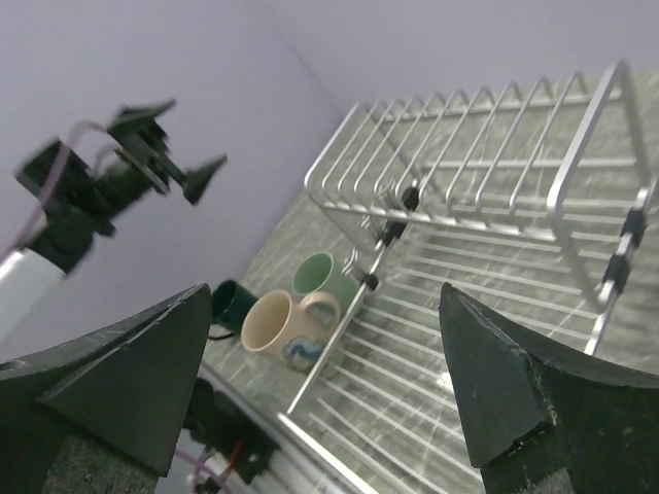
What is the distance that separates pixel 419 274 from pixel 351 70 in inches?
21.98

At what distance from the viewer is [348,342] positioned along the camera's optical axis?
0.630 metres

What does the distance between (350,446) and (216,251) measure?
54.2 centimetres

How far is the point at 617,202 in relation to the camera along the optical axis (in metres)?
0.494

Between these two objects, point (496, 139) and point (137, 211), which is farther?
point (137, 211)

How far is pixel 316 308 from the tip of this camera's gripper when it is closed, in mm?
410

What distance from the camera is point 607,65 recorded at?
62.1cm

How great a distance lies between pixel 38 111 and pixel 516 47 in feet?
2.675

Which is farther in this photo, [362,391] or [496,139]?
[496,139]

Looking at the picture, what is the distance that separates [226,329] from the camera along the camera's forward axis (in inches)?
30.87

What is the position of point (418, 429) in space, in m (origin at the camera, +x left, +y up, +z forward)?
(-0.097, -0.222, 0.484)

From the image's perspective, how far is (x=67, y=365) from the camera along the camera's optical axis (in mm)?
75

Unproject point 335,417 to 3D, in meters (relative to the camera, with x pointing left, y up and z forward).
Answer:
(0.004, -0.242, 0.567)

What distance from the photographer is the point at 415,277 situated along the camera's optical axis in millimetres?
623

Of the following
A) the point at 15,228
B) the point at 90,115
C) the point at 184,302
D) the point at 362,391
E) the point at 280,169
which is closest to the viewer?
the point at 184,302

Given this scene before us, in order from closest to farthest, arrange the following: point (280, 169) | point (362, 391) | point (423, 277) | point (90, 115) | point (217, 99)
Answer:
point (362, 391)
point (423, 277)
point (90, 115)
point (217, 99)
point (280, 169)

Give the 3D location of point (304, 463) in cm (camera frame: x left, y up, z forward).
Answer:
(4.6, -29.9, 55.0)

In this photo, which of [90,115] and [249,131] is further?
[249,131]

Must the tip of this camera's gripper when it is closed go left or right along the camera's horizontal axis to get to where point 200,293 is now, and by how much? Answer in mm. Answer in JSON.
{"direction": "left", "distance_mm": 42}

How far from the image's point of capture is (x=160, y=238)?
82.8cm

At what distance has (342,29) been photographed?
84.3 centimetres

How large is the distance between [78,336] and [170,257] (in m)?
0.219

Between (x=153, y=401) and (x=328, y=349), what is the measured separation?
465 millimetres

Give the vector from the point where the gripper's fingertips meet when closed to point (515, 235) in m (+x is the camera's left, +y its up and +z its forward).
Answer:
(-0.144, 0.026, 0.166)

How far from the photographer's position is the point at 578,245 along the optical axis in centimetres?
49.5

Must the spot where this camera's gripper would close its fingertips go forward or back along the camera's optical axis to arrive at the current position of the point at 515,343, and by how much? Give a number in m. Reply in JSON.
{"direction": "back", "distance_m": 0.059}

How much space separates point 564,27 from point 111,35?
771 mm
